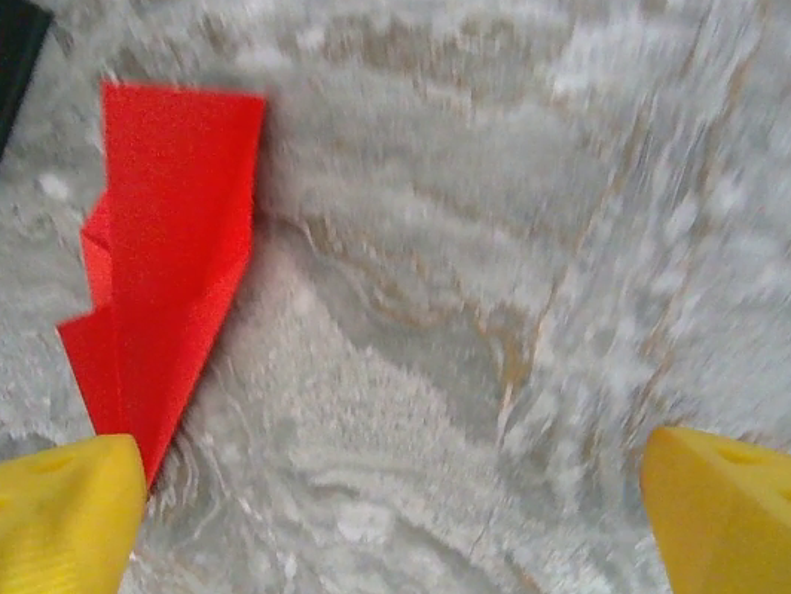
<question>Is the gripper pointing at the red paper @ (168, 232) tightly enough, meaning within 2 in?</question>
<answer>Nope</answer>
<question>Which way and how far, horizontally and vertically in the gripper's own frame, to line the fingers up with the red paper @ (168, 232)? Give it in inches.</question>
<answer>3.9 in to the left / 1.4 in down</answer>
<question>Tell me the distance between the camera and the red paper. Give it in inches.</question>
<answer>Around 10.2 in</answer>
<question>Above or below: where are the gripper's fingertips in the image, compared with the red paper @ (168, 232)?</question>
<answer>Below</answer>
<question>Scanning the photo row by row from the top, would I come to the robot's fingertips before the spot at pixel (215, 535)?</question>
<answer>Yep</answer>
